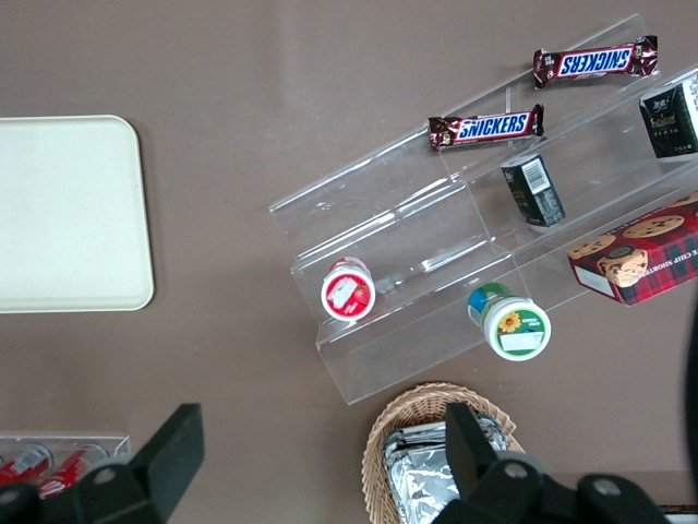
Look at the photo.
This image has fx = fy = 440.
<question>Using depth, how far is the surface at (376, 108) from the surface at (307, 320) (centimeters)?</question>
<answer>The real-world distance between the surface at (376, 108) and the surface at (307, 320) is approximately 29.3 cm.</answer>
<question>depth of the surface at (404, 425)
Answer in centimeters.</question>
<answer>The surface at (404, 425) is at a depth of 60.4 cm.</answer>
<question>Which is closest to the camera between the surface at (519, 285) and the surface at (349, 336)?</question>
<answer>The surface at (519, 285) and the surface at (349, 336) differ in depth, and the closer of them is the surface at (519, 285).</answer>
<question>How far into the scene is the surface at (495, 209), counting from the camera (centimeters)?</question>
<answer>Along the camera's viewing axis, the surface at (495, 209) is 56.1 cm out.</answer>
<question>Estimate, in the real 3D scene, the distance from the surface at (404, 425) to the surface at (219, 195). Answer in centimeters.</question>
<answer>In the real scene, the surface at (404, 425) and the surface at (219, 195) are separated by 39.9 cm, point to point.</answer>
